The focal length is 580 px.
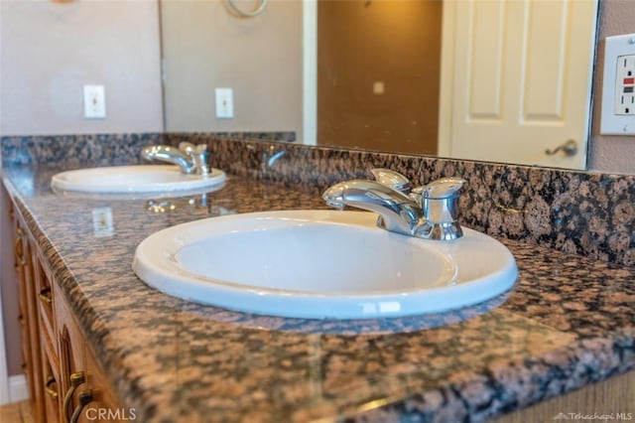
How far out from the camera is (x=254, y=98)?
2.11m

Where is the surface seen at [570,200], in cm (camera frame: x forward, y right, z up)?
(79, 34, 2)

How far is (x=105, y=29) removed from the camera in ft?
7.07

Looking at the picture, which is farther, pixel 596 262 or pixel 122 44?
pixel 122 44

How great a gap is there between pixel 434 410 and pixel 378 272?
19.3 inches

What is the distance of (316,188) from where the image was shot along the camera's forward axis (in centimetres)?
141

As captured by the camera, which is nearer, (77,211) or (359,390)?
(359,390)

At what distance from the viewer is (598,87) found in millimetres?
832

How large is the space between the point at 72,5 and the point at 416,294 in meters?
1.99

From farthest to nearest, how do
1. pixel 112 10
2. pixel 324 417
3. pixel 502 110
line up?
pixel 112 10, pixel 502 110, pixel 324 417

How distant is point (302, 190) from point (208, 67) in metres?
1.00

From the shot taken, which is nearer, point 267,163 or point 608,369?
point 608,369

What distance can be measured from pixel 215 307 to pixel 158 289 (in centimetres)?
9

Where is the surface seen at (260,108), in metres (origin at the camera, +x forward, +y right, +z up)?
(2.07, -0.20, 0.37)

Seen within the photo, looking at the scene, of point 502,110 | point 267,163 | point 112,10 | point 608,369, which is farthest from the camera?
point 112,10

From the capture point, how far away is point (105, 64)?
85.7 inches

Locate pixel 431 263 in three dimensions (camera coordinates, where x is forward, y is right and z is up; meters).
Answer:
(0.76, 0.15, -0.07)

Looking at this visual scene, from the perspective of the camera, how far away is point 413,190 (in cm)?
87

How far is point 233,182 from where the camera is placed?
170 cm

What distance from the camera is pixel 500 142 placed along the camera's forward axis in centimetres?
101

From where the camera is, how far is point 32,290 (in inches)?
58.6

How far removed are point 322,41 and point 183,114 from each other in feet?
2.59

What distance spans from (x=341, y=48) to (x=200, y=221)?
32.3 inches
